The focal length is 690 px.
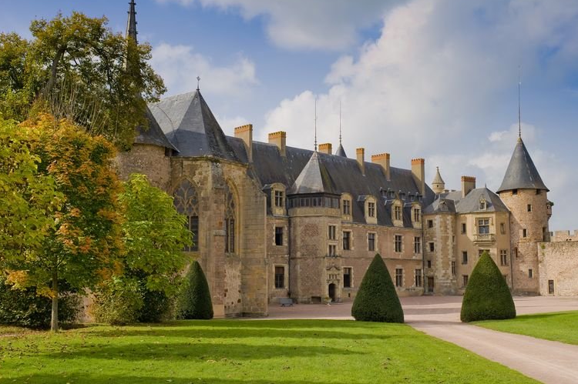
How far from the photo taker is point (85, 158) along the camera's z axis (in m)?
19.0

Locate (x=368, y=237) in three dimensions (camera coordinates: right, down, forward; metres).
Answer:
(5.98, 3.41, 51.37)

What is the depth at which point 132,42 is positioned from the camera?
26657 mm

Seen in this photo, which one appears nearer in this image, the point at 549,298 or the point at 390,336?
the point at 390,336

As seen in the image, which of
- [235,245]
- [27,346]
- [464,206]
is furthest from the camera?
[464,206]

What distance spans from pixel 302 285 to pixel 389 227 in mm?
11653

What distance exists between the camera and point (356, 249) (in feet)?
163

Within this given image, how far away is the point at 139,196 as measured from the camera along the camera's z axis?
23135 mm

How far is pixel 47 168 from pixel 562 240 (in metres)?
45.4

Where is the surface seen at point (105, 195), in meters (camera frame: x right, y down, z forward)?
(-5.18, 0.11, 19.29)

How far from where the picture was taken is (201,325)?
22.8 m

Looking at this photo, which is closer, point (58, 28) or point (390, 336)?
point (390, 336)

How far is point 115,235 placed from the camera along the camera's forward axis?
63.7ft

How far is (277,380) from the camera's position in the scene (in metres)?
11.4

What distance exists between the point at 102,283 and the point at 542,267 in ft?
133

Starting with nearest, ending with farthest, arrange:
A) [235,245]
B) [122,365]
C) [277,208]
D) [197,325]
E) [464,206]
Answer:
[122,365], [197,325], [235,245], [277,208], [464,206]

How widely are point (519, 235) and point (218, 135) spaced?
3051cm

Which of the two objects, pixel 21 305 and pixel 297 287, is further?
pixel 297 287

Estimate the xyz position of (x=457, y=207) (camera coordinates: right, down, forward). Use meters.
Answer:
(14.05, 1.29, 57.17)

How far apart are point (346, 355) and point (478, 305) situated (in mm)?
13259

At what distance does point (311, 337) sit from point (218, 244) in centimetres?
1215

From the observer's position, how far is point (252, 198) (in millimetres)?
33122

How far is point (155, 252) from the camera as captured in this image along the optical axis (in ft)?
73.3
